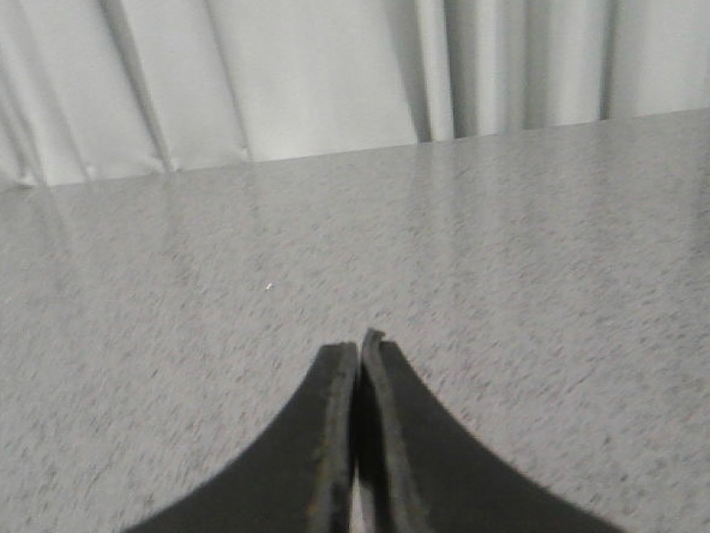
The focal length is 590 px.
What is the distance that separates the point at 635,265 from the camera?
0.367m

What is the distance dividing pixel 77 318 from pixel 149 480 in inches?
6.73

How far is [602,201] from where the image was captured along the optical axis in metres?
0.463

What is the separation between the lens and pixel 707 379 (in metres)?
0.268

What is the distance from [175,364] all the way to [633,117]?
0.625 m

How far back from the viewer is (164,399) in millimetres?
298

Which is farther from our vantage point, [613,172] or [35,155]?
[35,155]

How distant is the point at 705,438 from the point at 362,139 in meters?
0.496

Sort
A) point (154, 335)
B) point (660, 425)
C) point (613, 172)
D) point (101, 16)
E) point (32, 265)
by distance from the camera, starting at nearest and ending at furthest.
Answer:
point (660, 425) < point (154, 335) < point (32, 265) < point (613, 172) < point (101, 16)

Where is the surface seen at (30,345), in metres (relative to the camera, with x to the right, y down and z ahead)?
(-0.194, 0.047, 0.358)

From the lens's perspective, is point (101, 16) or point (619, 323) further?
point (101, 16)

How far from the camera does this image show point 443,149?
0.634 m

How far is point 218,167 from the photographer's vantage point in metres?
0.663

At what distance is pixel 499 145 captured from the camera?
0.627 metres

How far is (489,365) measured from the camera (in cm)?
29.4

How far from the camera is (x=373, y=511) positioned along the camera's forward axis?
8.7 cm

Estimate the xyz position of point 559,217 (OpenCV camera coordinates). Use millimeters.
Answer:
(154, -37, 443)

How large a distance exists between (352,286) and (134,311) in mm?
141

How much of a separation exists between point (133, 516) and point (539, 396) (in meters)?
0.177

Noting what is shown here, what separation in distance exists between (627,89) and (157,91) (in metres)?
0.540

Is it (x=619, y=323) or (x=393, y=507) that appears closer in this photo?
(x=393, y=507)

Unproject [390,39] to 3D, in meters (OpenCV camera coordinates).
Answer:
(0.038, -0.243, 0.623)

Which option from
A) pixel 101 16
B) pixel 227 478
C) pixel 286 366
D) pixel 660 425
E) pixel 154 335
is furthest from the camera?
pixel 101 16
